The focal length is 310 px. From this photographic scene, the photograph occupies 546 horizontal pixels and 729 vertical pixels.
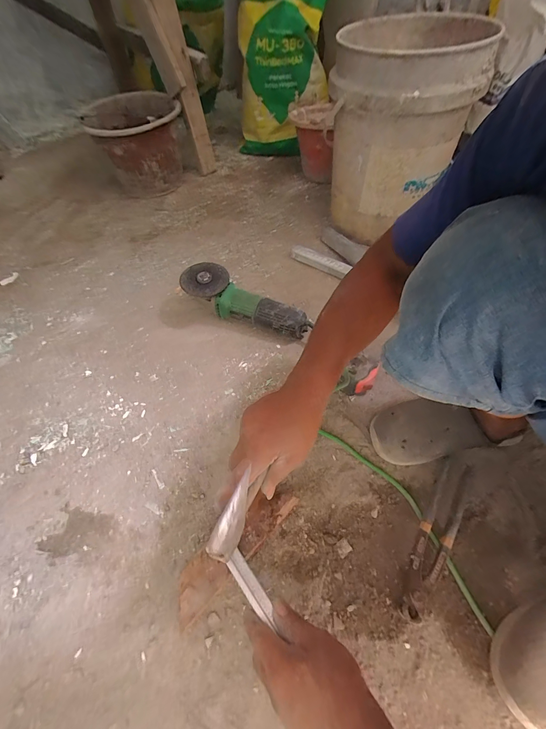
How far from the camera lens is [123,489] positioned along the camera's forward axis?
47.0 cm

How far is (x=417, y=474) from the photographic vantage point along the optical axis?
0.479m

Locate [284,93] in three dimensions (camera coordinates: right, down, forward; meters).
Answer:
(0.034, -0.823, 0.937)

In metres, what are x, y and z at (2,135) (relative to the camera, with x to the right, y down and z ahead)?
(-0.966, -0.818, 1.101)

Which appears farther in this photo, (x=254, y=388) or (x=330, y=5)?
(x=330, y=5)

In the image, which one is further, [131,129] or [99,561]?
[131,129]

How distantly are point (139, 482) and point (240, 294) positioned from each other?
0.382 meters

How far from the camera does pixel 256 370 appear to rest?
23.34 inches

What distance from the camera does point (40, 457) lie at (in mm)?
495

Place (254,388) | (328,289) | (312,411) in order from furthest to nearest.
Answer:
(328,289) → (254,388) → (312,411)

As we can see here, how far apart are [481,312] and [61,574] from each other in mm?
554

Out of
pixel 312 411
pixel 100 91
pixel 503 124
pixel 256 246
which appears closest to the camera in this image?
pixel 503 124

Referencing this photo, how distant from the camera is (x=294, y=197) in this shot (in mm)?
941

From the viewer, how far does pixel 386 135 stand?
1.938 ft

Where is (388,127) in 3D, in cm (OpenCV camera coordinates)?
(21.6, -44.3, 57.8)

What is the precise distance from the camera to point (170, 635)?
1.218 feet

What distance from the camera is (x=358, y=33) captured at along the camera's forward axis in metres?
0.633

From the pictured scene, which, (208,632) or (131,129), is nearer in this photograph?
(208,632)

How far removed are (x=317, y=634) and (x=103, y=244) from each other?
931mm

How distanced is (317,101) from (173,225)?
62.9 centimetres

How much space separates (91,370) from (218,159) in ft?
2.879

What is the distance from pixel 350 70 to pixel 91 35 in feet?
3.224

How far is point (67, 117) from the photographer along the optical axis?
1.134 metres
